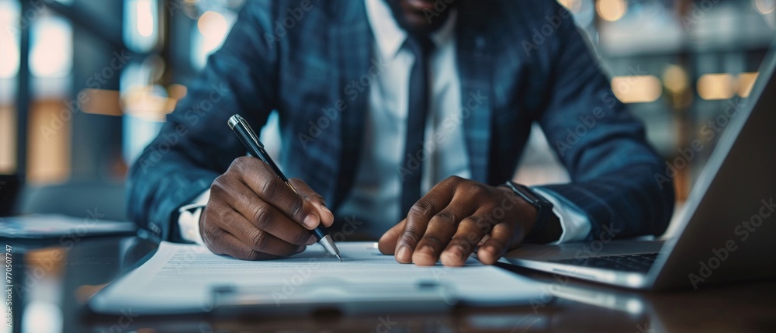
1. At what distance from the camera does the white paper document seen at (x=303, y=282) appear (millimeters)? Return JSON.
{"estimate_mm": 473}
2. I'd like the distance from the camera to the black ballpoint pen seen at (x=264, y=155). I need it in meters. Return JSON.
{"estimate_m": 0.63}
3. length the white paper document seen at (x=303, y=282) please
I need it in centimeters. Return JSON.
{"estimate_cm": 25}
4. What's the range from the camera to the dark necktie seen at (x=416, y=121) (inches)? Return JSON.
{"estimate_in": 41}
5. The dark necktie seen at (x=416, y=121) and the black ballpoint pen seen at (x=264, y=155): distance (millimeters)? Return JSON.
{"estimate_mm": 428}
